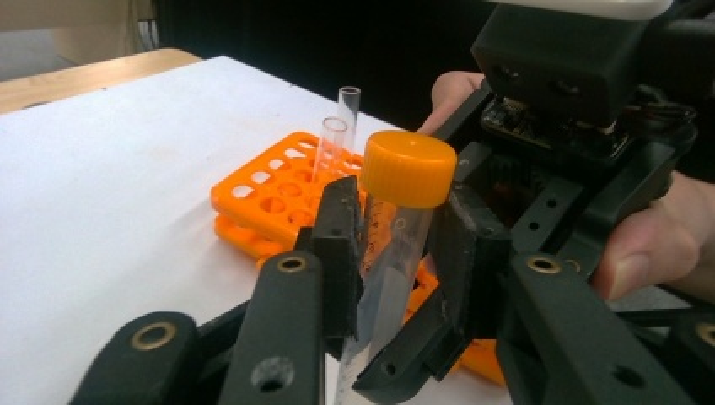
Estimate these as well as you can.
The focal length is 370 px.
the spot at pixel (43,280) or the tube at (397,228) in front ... the tube at (397,228)
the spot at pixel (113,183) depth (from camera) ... 299 millimeters
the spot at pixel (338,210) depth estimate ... 90 millimeters
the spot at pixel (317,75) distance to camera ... 1220 millimeters
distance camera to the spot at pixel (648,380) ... 47 millimeters
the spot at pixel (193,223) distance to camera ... 284 millimeters
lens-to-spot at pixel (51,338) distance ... 198 millimeters
